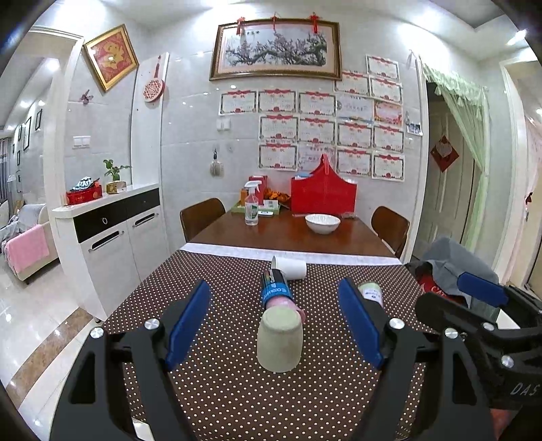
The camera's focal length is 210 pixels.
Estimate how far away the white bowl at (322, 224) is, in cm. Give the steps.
Actual span ≈ 15.2 cm
Edges: (307, 224), (339, 224)
Span in pixels = 339 - 307 = 32 px
Distance from the camera = focal length * actual span / span in pixels = 210 * 15.2 / 32 = 99.8 cm
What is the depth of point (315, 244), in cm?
83.2
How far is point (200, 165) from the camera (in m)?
1.50
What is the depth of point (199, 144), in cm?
144.6
